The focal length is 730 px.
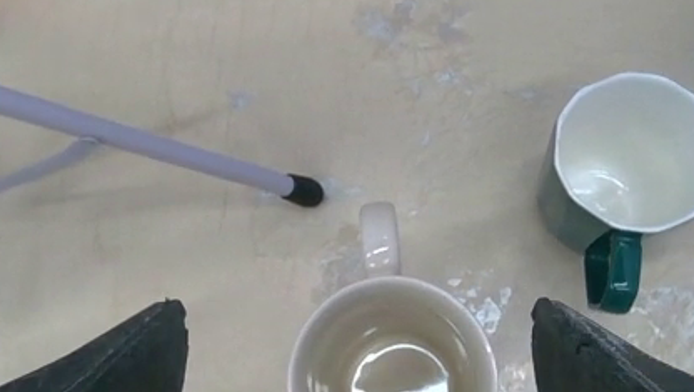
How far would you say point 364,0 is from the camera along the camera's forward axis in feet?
1.723

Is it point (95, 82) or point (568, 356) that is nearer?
point (568, 356)

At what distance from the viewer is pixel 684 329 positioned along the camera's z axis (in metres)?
0.433

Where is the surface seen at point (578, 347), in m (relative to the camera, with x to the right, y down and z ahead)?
(0.040, 0.026, 0.122)

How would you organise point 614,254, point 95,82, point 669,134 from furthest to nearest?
1. point 95,82
2. point 669,134
3. point 614,254

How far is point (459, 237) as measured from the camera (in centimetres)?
46.5

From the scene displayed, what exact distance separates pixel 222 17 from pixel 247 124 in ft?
0.286

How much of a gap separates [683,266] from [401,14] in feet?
0.833

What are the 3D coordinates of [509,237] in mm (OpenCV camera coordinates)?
(105, 27, 462)

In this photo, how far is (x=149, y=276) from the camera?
48.0 centimetres

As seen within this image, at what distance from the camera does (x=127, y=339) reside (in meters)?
0.116

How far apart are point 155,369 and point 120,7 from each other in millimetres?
473

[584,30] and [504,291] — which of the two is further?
[584,30]

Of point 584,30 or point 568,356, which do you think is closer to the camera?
point 568,356

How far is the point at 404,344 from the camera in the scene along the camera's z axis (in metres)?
0.447

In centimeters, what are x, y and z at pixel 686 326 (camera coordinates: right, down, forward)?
(20.8, 8.0, 43.4)

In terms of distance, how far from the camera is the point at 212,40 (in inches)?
20.82

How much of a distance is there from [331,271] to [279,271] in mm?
34

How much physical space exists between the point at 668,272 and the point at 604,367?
0.373 metres

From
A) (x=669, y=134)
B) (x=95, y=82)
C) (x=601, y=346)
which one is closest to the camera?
(x=601, y=346)

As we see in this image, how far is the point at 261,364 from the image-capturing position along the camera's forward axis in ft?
1.490

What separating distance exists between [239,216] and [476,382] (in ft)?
0.712

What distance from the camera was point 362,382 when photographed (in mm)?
444
